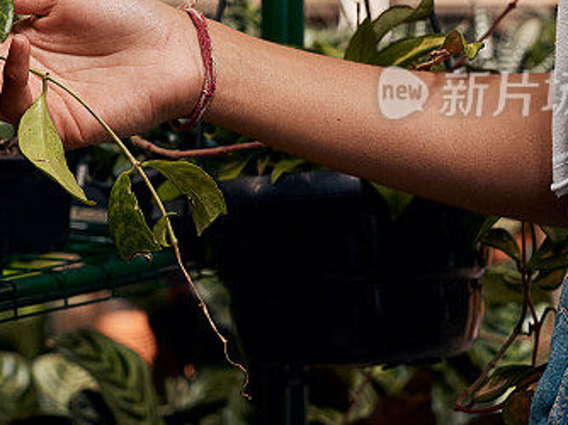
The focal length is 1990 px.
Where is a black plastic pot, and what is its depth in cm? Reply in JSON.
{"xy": [346, 274], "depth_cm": 140.3}
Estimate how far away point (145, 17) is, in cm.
129.2
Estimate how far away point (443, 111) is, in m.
1.321
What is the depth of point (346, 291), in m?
1.406
